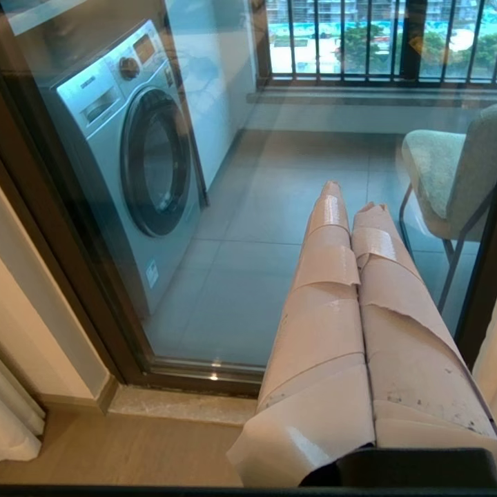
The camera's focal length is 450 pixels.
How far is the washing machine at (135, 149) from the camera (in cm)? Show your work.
Real size ≈ 45.0 cm
Endpoints: (98, 54), (179, 260)
Size in the image = √((179 - 98)² + (260 - 54)²) = 221 px
Distance from the camera = focal length × real size / size in the image = 450 × 45.0 / 221 = 91.6 cm
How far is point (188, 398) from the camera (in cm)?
126.9
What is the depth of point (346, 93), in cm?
69.4
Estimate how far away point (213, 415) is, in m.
1.231
